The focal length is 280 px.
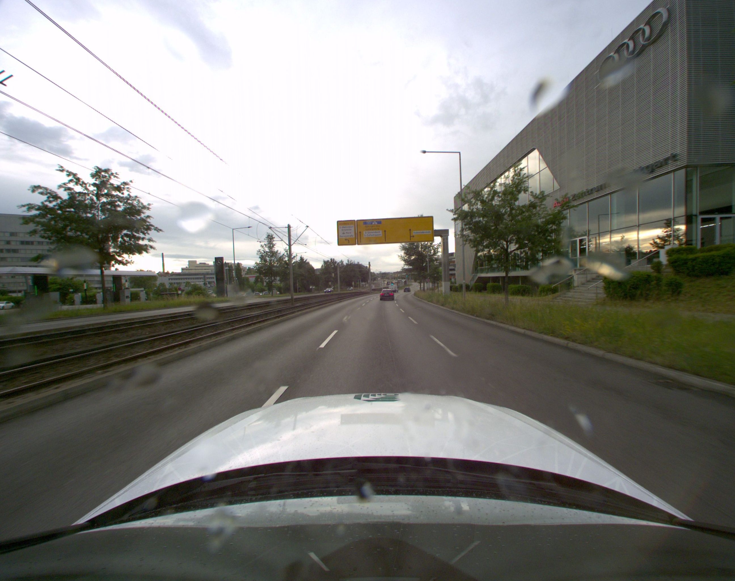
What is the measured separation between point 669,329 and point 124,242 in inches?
1281

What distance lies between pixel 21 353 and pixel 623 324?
1477 centimetres

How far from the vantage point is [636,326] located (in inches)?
261

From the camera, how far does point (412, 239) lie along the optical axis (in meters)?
28.5

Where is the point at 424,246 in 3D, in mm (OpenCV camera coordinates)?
(8649, -7074, 46264)

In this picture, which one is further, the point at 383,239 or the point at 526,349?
the point at 383,239

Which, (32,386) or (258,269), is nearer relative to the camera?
(32,386)

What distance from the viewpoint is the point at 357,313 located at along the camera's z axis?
17.5 meters

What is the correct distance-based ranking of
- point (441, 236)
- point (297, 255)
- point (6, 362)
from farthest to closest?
point (297, 255) → point (441, 236) → point (6, 362)

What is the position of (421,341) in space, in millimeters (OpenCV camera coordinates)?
(1411, 1504, 7942)

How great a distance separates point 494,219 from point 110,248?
100 ft

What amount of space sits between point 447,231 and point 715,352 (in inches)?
983

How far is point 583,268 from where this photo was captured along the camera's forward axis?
18824mm

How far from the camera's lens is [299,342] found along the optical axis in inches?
312

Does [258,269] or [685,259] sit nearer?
[685,259]

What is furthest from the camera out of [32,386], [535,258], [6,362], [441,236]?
[441,236]

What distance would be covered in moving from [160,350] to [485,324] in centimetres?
1121

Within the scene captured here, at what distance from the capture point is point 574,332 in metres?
7.53

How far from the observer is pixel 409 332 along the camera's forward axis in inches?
380

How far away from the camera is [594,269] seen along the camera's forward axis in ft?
61.8

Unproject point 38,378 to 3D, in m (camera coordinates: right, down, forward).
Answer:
(-6.41, 1.69, 5.27)

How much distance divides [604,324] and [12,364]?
13.8 m

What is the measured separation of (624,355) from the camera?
225 inches
